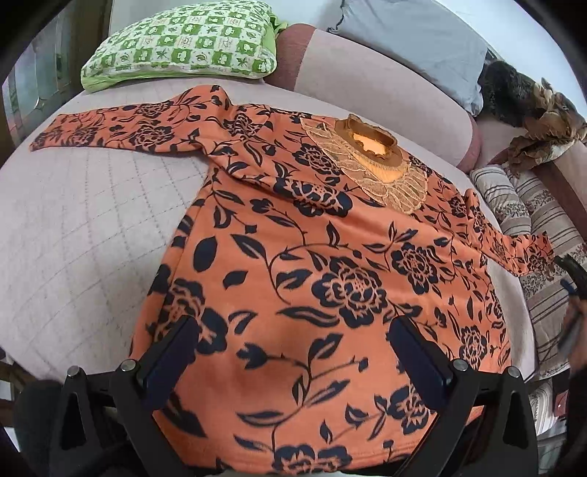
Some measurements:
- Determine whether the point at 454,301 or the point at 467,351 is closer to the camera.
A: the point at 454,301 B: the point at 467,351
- B: the point at 467,351
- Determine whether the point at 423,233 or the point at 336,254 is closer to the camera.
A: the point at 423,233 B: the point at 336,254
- B: the point at 336,254
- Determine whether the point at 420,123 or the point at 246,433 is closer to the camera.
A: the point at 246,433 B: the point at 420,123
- A: the point at 246,433
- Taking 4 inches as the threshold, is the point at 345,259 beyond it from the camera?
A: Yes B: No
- A: Yes
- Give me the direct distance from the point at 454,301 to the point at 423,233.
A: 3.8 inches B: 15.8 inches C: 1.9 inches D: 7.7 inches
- A: 3.8 inches
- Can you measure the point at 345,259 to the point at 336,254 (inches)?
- 0.4 inches
